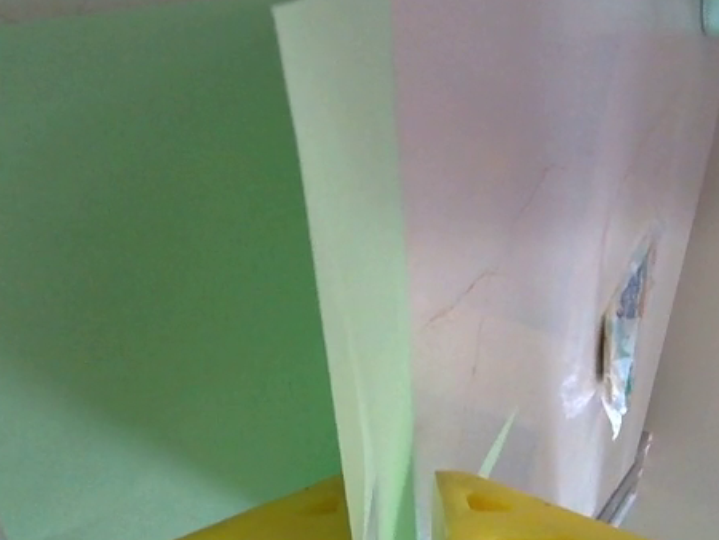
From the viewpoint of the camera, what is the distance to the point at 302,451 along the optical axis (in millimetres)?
142

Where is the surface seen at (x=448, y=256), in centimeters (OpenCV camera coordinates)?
(2.6, -0.4, 18.1)

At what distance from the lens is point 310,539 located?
0.071 meters

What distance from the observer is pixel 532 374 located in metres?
0.274

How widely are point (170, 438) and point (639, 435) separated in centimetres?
61.1

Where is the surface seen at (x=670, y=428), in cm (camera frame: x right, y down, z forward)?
(33.9, 17.3, 66.4)

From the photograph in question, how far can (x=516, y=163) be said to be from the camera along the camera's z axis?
20.5 cm

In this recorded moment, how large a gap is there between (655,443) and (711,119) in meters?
0.358

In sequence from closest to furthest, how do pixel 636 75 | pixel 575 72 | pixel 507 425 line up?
pixel 575 72
pixel 507 425
pixel 636 75

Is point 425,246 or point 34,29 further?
point 425,246

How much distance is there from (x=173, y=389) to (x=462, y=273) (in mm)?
105

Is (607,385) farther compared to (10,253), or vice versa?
(607,385)

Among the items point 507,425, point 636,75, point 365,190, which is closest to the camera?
point 365,190

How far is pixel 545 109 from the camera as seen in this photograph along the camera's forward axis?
215 millimetres

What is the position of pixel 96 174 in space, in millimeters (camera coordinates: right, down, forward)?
(-36, -13, 88)

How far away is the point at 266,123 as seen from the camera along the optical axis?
11.0cm

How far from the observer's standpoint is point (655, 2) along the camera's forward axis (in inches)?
11.65

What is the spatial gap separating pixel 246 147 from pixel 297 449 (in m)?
0.069

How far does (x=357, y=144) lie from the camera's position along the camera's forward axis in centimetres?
13.2

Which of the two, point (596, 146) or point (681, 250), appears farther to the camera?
point (681, 250)

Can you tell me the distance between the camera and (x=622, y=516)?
642 mm

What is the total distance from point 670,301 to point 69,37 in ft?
1.925

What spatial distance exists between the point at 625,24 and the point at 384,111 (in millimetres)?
184
